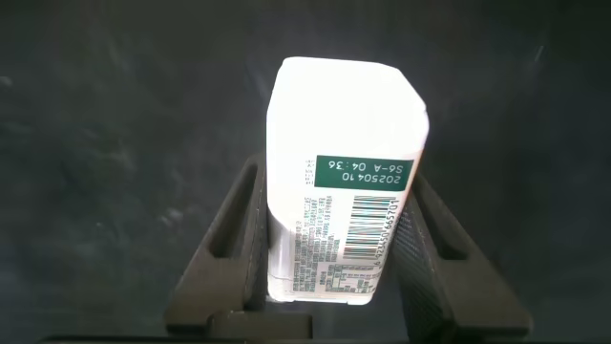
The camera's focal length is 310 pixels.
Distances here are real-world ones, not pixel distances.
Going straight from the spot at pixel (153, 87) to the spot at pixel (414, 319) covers 20.7 cm.
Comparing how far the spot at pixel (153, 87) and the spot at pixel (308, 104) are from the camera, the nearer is the spot at pixel (308, 104).
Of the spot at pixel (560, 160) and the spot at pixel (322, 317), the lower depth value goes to the spot at pixel (560, 160).
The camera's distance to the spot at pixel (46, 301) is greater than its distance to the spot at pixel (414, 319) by 22.9 cm.
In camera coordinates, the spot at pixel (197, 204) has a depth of 24.2 cm.
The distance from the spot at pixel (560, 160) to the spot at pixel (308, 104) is 20.1 cm.
